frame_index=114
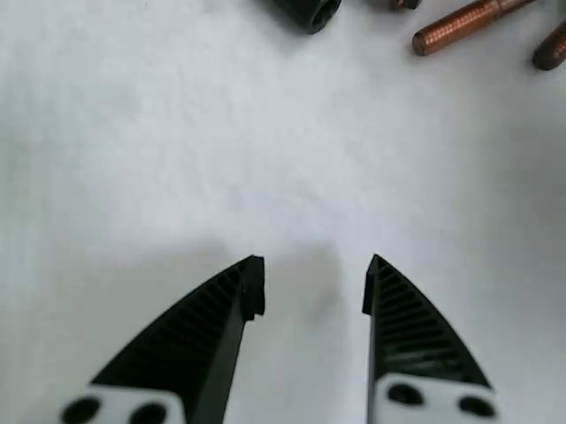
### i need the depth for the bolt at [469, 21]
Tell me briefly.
Estimated at 0.140 metres.

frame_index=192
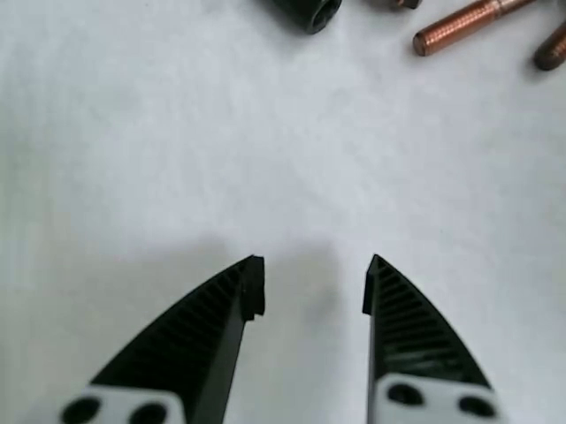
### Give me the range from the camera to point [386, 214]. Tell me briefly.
That's 0.140 metres.

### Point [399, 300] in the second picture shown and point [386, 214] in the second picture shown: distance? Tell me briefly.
The distance is about 0.040 metres.

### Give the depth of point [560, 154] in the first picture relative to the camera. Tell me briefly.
Maybe 0.139 metres.

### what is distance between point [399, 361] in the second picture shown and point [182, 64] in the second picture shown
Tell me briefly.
Just about 0.128 metres.

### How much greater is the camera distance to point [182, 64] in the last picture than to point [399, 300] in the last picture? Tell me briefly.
Roughly 0.045 metres farther from the camera.

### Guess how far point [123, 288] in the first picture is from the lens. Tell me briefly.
Its depth is about 0.141 metres.

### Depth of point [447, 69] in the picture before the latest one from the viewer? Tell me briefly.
0.146 metres or so.

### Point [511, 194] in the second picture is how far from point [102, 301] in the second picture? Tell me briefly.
0.147 metres or so.

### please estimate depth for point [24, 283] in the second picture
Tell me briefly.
0.144 metres.

